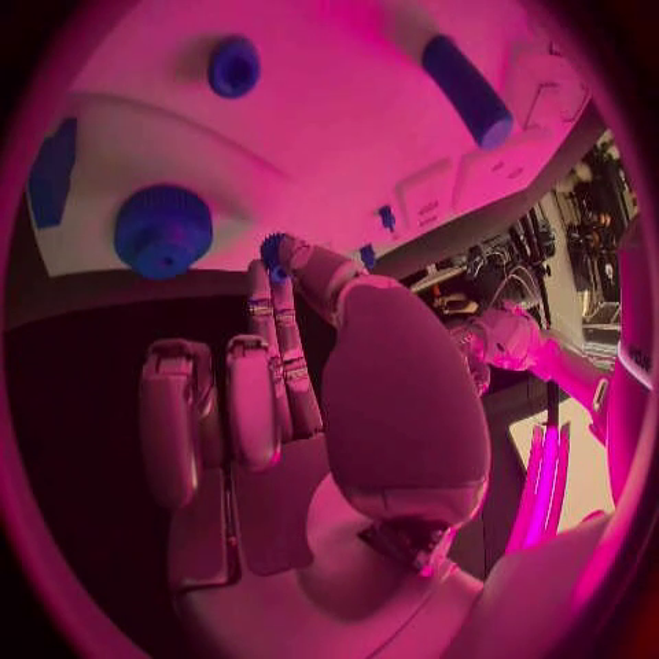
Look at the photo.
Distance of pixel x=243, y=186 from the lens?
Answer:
The camera is 0.088 meters from pixel x=243, y=186.
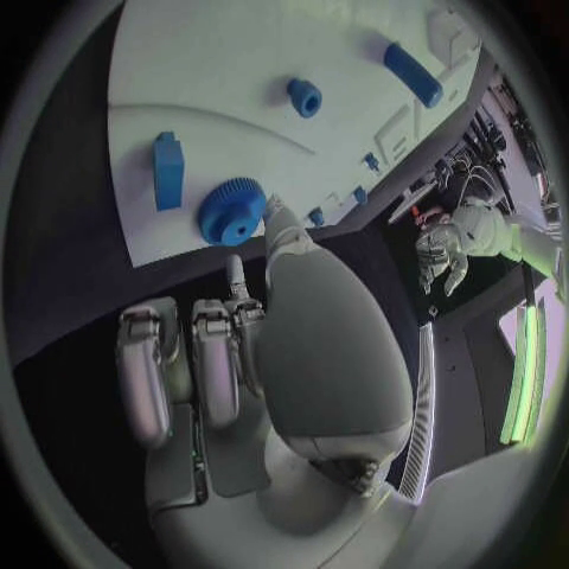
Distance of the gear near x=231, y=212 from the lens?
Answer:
The camera is 0.115 meters from the gear near x=231, y=212.
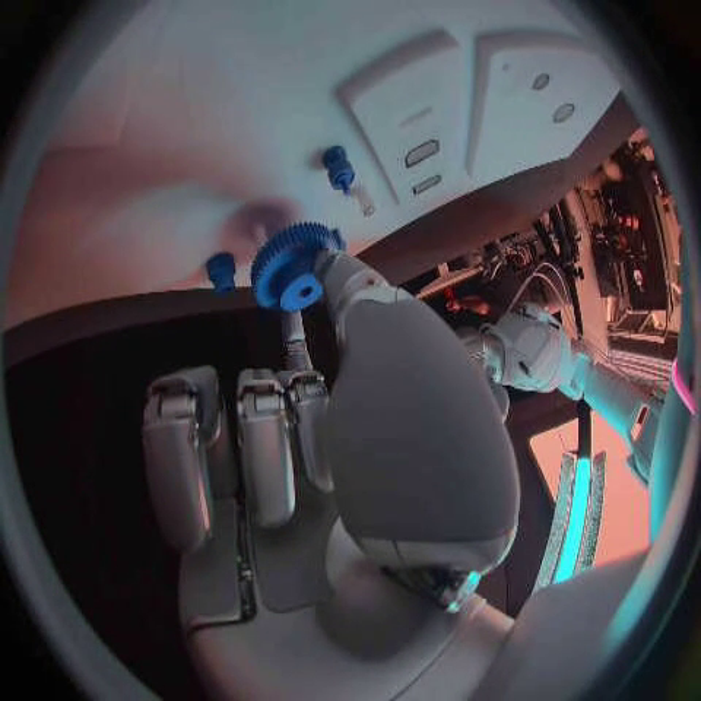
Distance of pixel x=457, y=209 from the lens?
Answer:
The camera is 0.203 meters from pixel x=457, y=209.
